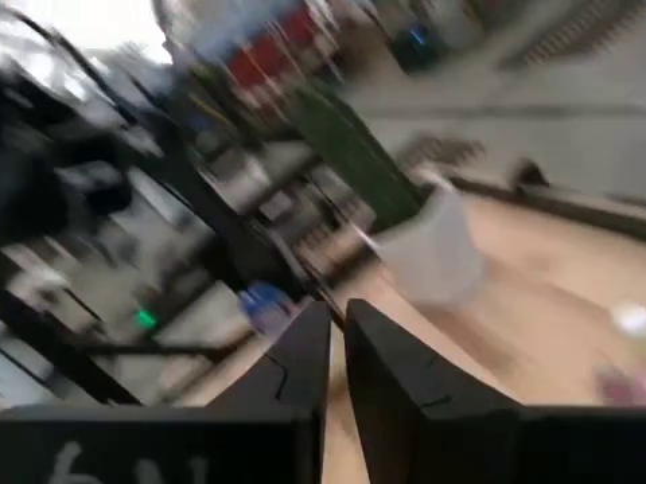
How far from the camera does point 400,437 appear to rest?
61 mm

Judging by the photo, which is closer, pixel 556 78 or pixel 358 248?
pixel 358 248

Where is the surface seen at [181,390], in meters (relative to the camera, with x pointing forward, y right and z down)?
(0.822, -0.276, 0.289)

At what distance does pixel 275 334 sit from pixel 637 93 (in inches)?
100.38

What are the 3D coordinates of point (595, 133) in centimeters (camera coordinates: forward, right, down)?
(229.9, 138.5, -55.2)

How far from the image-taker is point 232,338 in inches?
32.94

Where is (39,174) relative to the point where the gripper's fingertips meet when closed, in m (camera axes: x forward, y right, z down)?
(0.137, -0.172, -0.060)

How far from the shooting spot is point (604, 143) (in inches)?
86.58

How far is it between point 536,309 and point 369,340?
19.21 inches

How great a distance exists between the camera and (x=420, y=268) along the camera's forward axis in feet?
1.93

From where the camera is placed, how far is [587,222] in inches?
23.27

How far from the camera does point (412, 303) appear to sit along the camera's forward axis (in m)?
0.65

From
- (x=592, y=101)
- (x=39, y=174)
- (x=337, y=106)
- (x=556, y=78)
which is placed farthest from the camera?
(x=556, y=78)

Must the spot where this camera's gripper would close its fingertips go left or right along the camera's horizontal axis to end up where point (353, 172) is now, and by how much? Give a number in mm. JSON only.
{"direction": "right", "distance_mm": 34}

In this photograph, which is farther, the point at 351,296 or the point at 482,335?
the point at 351,296

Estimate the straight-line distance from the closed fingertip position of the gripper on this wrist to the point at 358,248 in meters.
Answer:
0.79

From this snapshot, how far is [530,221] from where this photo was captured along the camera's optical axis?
25.81 inches

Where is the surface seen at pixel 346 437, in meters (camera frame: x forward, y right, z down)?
(0.518, 0.027, 0.233)

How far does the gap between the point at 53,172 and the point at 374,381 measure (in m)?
0.26

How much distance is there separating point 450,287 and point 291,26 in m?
4.48

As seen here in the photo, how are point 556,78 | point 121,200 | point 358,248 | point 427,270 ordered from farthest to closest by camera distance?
point 556,78 → point 358,248 → point 427,270 → point 121,200

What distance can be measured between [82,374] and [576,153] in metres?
2.39

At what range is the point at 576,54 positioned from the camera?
315.2cm

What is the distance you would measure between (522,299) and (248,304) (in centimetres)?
40.1

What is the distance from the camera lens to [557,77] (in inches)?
119.25

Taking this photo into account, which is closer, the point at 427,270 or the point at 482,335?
the point at 482,335

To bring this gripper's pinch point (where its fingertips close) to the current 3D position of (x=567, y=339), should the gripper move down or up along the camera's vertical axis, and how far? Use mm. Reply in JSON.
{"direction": "down", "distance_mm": 80}
